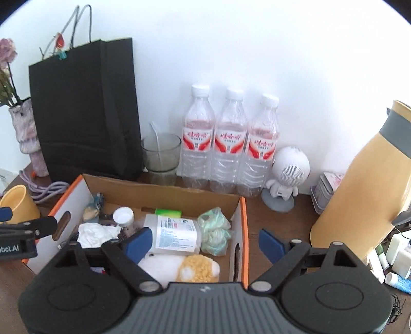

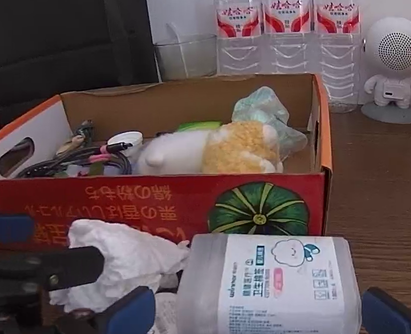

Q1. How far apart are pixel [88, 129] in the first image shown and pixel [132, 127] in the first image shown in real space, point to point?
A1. About 0.103 m.

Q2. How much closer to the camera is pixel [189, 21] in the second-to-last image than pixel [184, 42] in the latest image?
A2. 0.215 m.

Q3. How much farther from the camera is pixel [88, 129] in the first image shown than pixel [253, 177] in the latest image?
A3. 0.102 m.

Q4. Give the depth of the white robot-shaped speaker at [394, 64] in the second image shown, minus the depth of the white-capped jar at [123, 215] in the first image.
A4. 0.060 m.

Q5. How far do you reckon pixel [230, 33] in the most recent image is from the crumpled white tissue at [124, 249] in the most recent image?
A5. About 0.339 m.

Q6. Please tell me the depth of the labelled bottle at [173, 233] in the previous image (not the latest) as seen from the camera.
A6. About 0.253 m.

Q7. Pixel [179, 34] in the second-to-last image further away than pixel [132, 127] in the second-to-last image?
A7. No.

